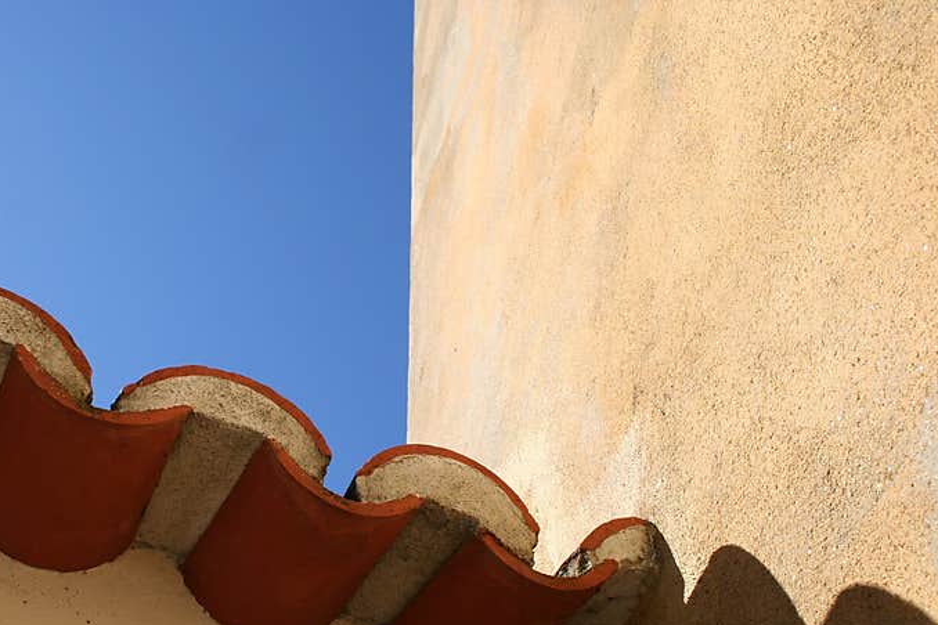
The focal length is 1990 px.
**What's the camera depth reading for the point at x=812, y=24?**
1.57 meters

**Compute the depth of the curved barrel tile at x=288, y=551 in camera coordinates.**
1.63 meters

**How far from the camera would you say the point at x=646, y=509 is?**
1.72 meters

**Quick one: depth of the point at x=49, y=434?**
1.58 meters

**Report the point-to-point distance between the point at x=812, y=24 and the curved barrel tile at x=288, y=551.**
0.60 meters

